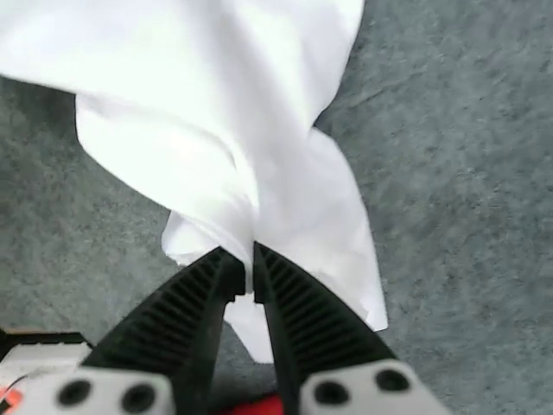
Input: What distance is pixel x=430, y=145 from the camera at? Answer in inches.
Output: 8.3 inches
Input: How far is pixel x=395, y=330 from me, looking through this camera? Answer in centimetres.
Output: 26.4 centimetres
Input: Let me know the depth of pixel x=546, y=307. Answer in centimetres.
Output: 25.5 centimetres
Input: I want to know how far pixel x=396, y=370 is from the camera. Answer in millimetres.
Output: 78 millimetres
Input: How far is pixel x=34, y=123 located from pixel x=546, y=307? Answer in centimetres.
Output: 32.6 centimetres
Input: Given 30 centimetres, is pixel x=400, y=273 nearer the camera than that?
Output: Yep
